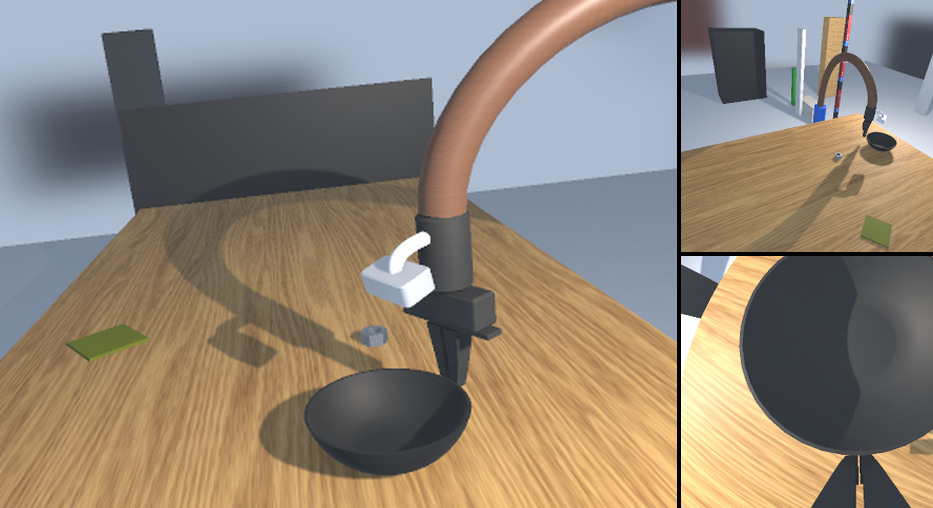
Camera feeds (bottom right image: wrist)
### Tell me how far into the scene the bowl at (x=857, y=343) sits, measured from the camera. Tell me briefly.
Close to 145 millimeters.

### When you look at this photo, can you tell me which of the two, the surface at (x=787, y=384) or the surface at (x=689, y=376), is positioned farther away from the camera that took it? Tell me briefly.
The surface at (x=689, y=376) sits farther back.

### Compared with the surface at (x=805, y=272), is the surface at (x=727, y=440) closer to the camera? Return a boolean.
false

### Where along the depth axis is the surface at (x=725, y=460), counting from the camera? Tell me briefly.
196 millimeters, roughly.

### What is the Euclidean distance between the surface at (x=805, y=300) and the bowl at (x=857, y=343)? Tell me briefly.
roughly 57 millimeters

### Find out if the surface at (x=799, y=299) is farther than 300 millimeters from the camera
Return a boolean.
false

